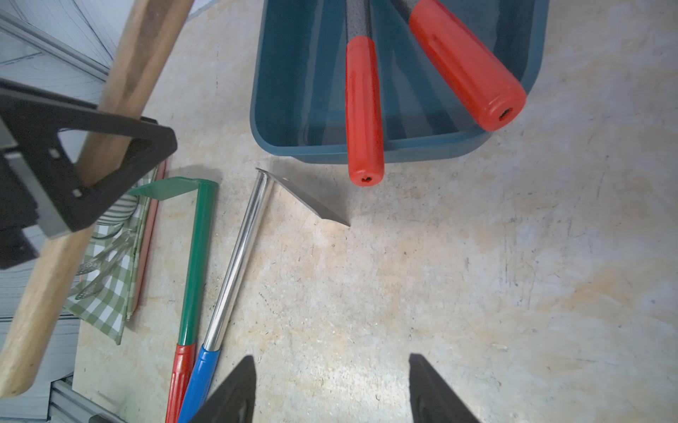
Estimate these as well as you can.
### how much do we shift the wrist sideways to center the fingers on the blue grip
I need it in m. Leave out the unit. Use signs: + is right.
-0.174

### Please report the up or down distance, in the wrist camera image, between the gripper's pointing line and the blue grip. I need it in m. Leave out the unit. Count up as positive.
-0.212

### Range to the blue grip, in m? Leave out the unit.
0.319

